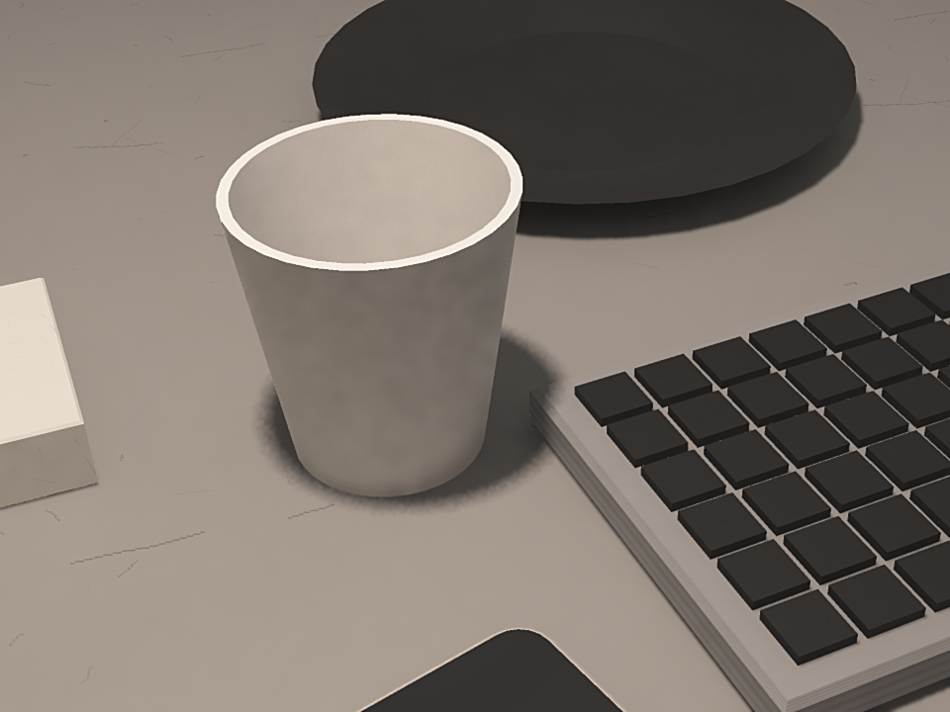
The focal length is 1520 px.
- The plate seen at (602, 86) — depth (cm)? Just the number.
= 60.1
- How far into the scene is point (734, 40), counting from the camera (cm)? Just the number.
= 61.9
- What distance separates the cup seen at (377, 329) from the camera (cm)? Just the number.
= 37.2
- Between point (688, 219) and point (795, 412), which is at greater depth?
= point (688, 219)
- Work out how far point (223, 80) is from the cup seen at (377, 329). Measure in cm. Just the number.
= 28.5
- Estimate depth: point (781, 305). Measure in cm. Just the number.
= 48.4
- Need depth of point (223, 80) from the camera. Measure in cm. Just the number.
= 62.4
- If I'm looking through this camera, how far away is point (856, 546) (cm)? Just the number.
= 37.2
